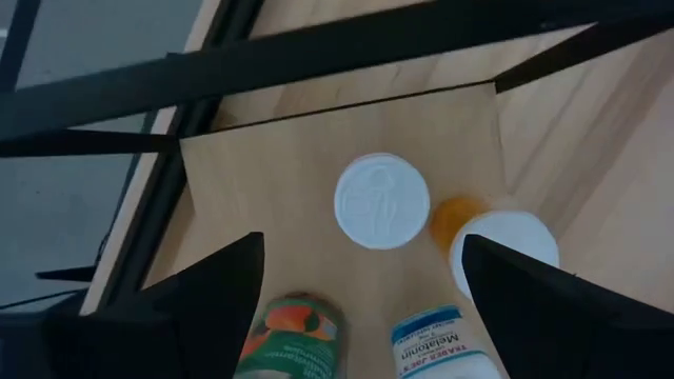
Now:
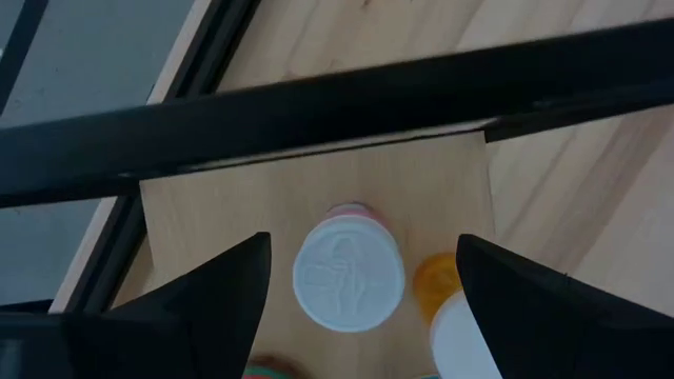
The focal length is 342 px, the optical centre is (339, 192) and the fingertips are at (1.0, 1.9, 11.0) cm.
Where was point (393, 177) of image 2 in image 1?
[412, 129]
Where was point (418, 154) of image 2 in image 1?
[434, 106]
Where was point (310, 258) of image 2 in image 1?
[350, 187]
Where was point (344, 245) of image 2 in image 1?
[379, 176]
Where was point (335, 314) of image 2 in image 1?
[370, 234]
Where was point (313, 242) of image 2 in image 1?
[352, 174]
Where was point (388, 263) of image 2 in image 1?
[416, 189]
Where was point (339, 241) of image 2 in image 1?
[374, 172]
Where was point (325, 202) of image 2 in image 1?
[351, 153]
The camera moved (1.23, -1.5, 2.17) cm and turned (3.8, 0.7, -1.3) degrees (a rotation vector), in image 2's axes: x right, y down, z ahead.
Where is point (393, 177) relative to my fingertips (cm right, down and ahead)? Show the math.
In image 1: (412, 129)
Lens distortion: small
Corrected for the turn = (412, 129) rotated by (-3.8, -0.7, 1.3) degrees = (408, 154)
Parallax in y = 154 − 177 = -23 px
Pixels from centre = 154 − 192 = -38 px
Depth = (focal length × move down − pixels from centre × move ahead) ÷ parallax = (342 × (-1.5) − (-38) × 2.17) ÷ (-23) = (-513 − (-82.46)) ÷ (-23) = -430.54 ÷ (-23) = 18.7 cm
Right of the camera = (x − centre x) × depth ÷ focal length = (393 − 339) × 18.7 ÷ 342 = 3.0 cm
Down from the camera = (y − centre y) × depth ÷ focal length = (177 − 192) × 18.7 ÷ 342 = -0.8 cm
From the fingertips = (right, down, depth) − fingertips = (3.0, -0.8, 18.7) − (1.0, 1.9, 11.0) = (2.0, -2.7, 7.7) cm
If I closed now, would that point be between the fingertips? no
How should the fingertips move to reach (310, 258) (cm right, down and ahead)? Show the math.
In image 1: (350, 187)
Lens distortion: small
Corrected for the turn = (350, 187) rotated by (-3.8, -0.7, 1.3) degrees = (346, 210)
Parallax in y = 210 − 258 = -48 px
Pixels from centre = 210 − 192 = 18 px
Depth = (focal length × move down − pixels from centre × move ahead) ÷ parallax = (342 × (-1.5) − 18 × 2.17) ÷ (-48) = (-513 − 39.06) ÷ (-48) = -552.06 ÷ (-48) = 11.5 cm
Right of the camera = (x − centre x) × depth ÷ focal length = (310 − 339) × 11.5 ÷ 342 = -1.0 cm
Down from the camera = (y − centre y) × depth ÷ focal length = (258 − 192) × 11.5 ÷ 342 = 2.2 cm
From the fingertips = (right, down, depth) − fingertips = (-1.0, 2.2, 11.5) − (1.0, 1.9, 11.0) = (-2.0, 0.3, 0.5) cm
If I closed now, would that point be between the fingertips? yes
